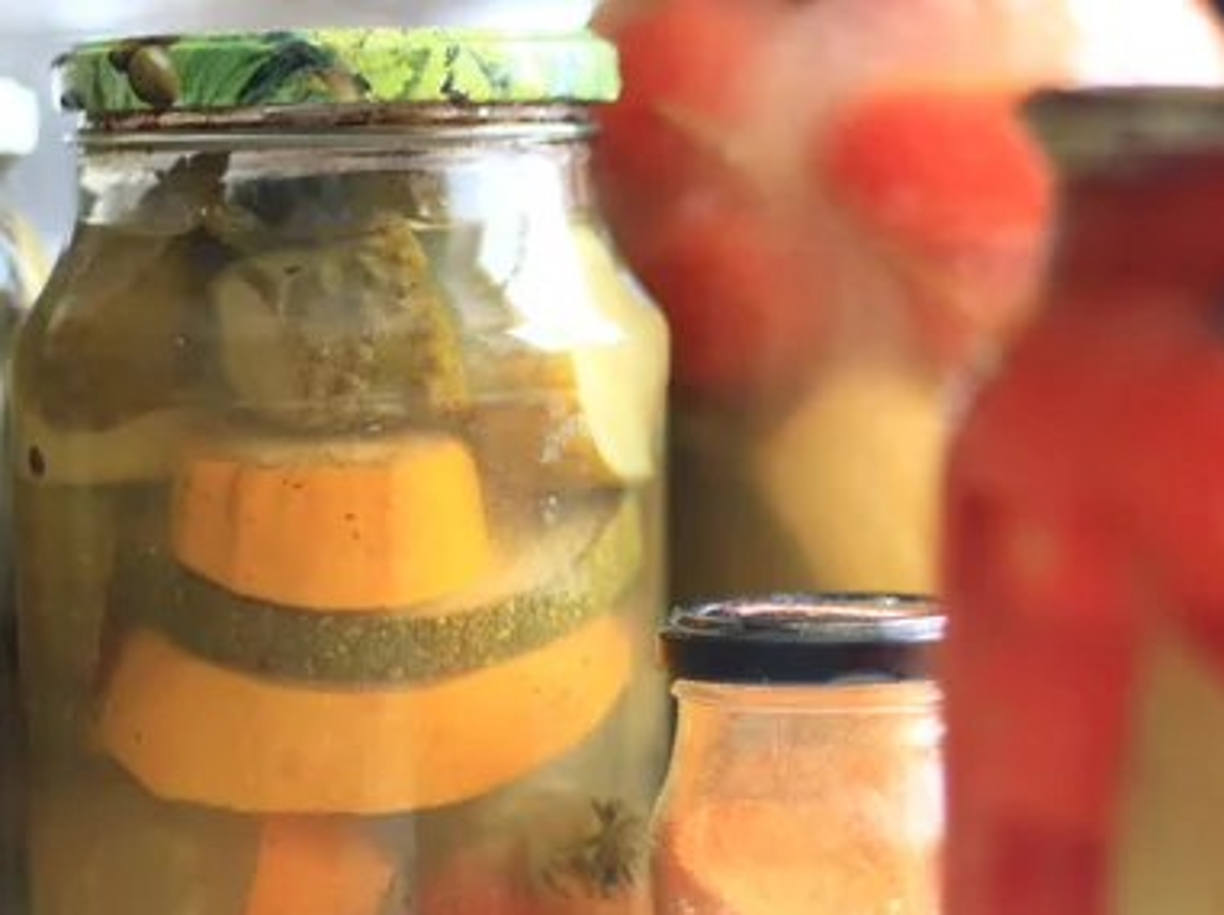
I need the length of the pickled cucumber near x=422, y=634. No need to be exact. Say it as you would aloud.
eight centimetres

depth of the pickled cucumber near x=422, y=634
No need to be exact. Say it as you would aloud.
sixty-five centimetres

